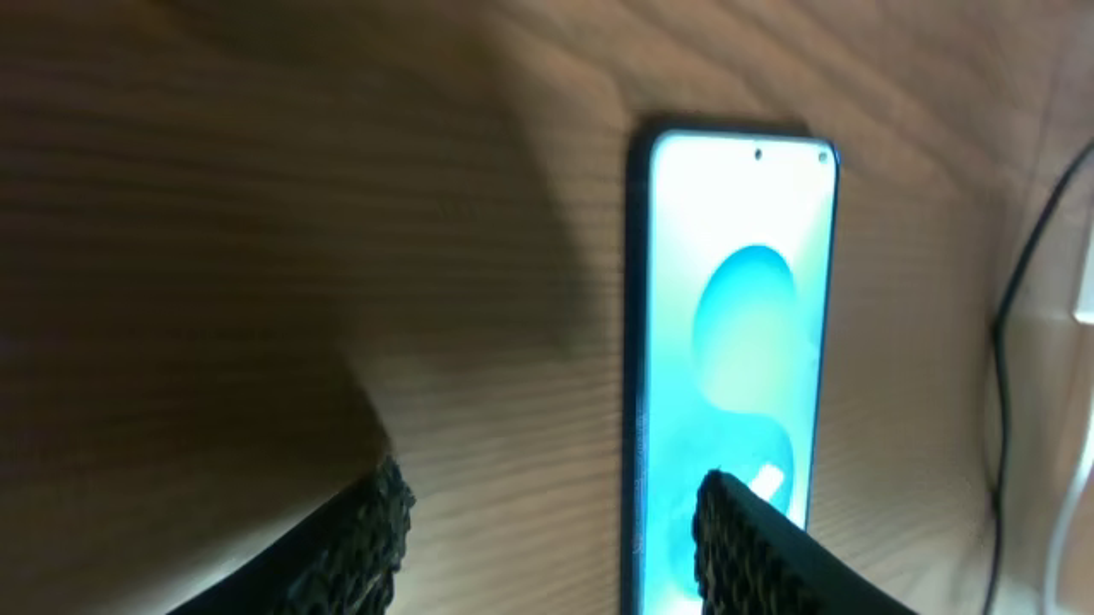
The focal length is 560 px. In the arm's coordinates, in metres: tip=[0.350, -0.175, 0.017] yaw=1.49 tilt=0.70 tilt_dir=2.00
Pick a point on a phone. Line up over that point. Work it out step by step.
Phone: pixel (730, 187)
Where the gripper would land: (468, 450)
Gap right in the image: about 0.068 m
Gap up in the image: about 0.059 m
Image right, in the arm's axes = (cos(yaw), sin(yaw)) = (cos(1.49), sin(1.49)) = (0.081, 0.997)
Image up, in the arm's axes = (-sin(yaw), cos(yaw)) = (-0.997, 0.081)
Move = gap right * image right + gap up * image up = 0.068 * (0.081, 0.997) + 0.059 * (-0.997, 0.081) = (-0.053, 0.073) m
Target = tip + move = (0.350, -0.175) + (-0.053, 0.073) = (0.297, -0.102) m
Distance to move = sqrt((-0.053)^2 + 0.073^2) = 0.090 m
Lined up before moving (within 0.02 m)? 0.090 >= 0.02, so no
